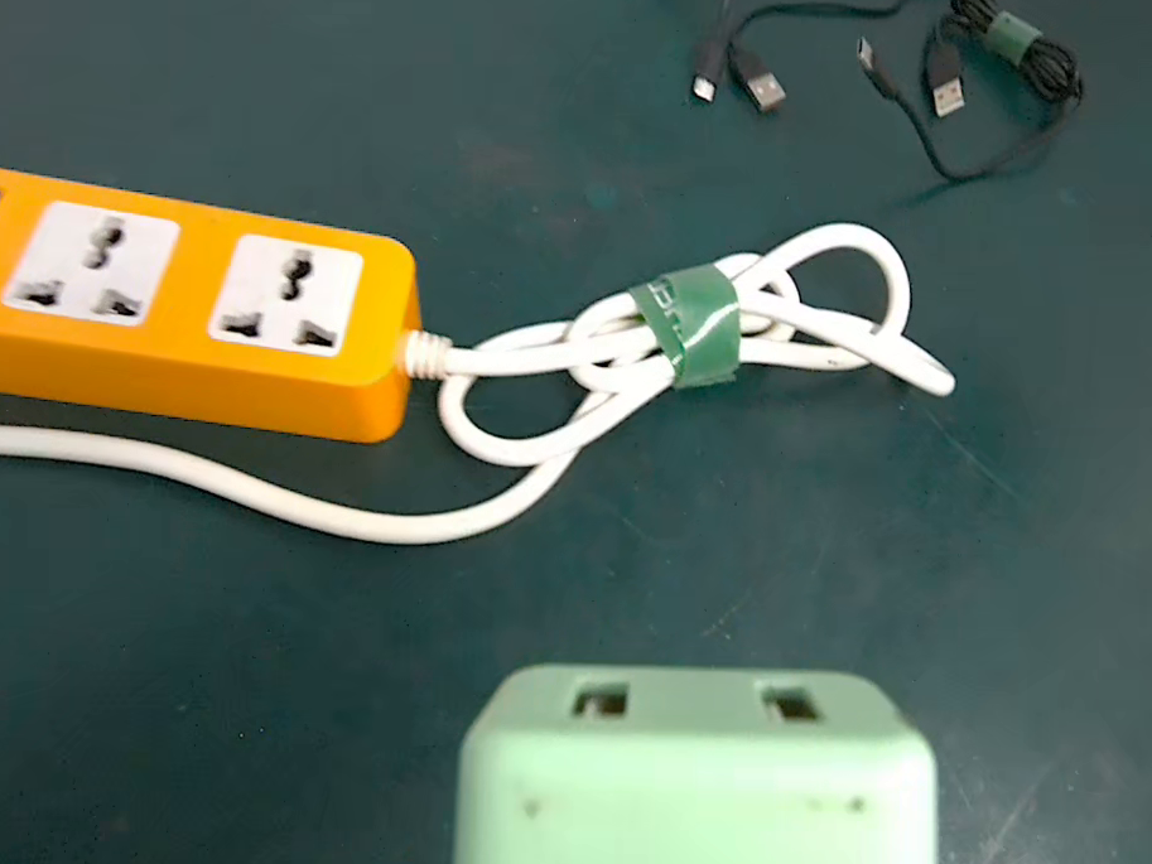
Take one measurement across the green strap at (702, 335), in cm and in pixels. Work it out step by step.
Actual size ≈ 3.5 cm
Endpoints: (674, 273), (724, 380)
Size in pixels = √((724 − 674)² + (380 − 273)²) = 118 px
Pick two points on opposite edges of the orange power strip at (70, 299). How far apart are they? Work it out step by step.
Actual size ≈ 5.4 cm
Endpoints: (54, 399), (89, 185)
Size in pixels = √((89 − 54)² + (399 − 185)²) = 217 px
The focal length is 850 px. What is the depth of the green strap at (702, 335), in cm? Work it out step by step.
Depth = focal length × actual size ÷ size in pixels = 850 × 3.5 ÷ 118 = 25.2 cm
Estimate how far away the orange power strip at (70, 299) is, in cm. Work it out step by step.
Depth = focal length × actual size ÷ size in pixels = 850 × 5.4 ÷ 217 = 21.2 cm
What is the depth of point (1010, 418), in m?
0.31
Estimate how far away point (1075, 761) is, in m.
0.25
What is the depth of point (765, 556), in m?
0.26
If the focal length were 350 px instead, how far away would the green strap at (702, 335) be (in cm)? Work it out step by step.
Depth = focal length × actual size ÷ size in pixels = 350 × 3.5 ÷ 118 = 10.4 cm
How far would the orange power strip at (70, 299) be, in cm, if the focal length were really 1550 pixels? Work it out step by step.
Depth = focal length × actual size ÷ size in pixels = 1550 × 5.4 ÷ 217 = 38.6 cm
